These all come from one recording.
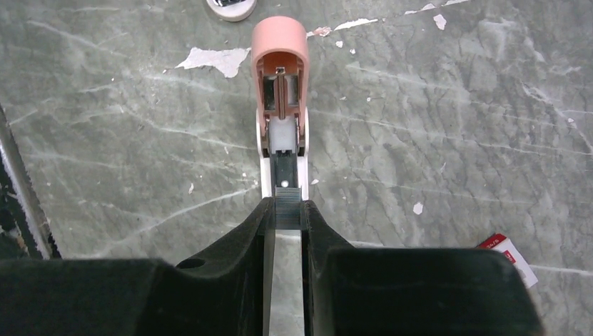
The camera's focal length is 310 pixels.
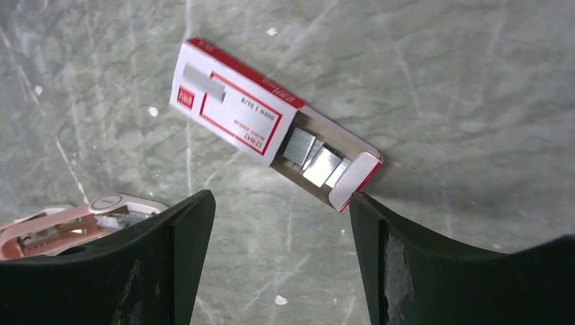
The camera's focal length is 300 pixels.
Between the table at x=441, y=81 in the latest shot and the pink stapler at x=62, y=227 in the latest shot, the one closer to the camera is the table.
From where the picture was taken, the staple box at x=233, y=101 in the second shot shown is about 15.1 centimetres away.
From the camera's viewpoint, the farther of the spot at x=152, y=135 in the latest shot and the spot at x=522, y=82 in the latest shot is the spot at x=152, y=135 in the latest shot.
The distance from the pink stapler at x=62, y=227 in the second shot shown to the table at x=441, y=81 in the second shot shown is 26.1 centimetres.
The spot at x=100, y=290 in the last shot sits 6.2 centimetres from the camera.
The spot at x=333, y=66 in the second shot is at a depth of 13.8 centimetres.
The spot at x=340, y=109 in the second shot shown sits 14.5 centimetres from the camera.
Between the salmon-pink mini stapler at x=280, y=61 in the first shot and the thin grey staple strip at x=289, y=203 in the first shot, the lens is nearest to the salmon-pink mini stapler.
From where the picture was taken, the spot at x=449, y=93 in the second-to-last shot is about 18.4 centimetres away.
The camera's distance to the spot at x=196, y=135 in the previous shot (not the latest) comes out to 18.2 centimetres.
